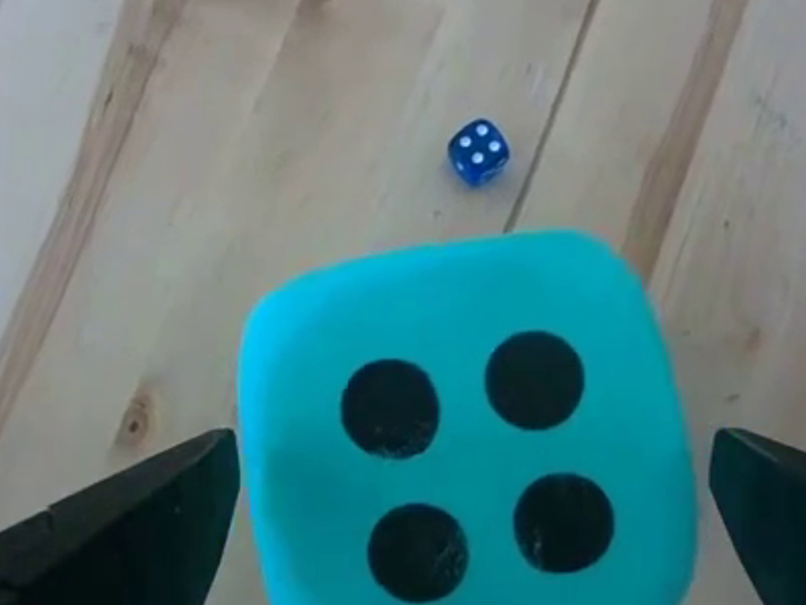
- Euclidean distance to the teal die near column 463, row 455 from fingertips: 0.004 metres
